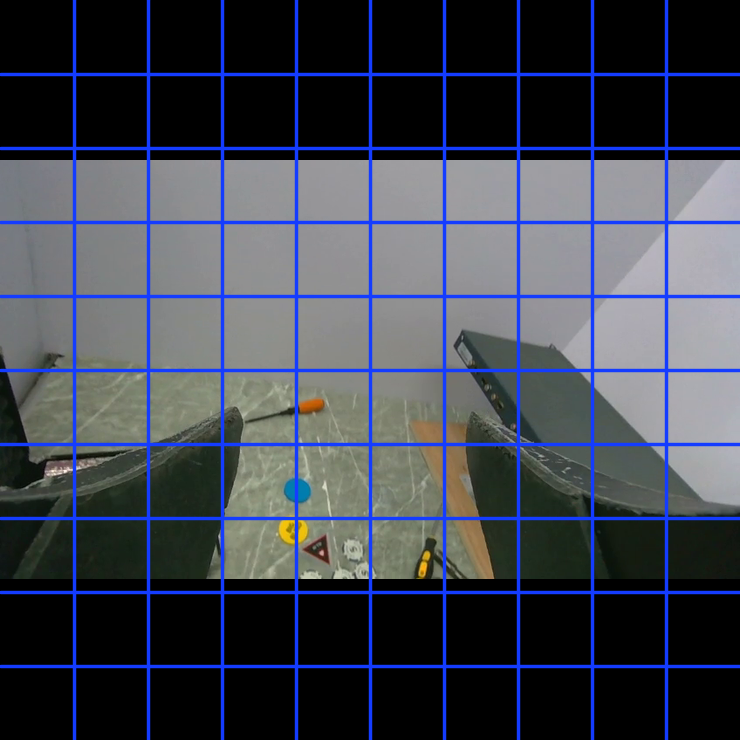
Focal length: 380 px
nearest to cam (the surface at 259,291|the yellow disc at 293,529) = yellow disc at 293,529
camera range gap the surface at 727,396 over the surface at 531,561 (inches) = 25.3
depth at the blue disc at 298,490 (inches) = 27.6
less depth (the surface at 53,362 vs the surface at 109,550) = surface at 109,550
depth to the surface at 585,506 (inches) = 2.6
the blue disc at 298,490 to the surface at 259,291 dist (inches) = 15.5
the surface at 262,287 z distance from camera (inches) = 29.3
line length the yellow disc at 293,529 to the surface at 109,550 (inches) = 24.4
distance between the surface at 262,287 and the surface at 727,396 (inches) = 36.9
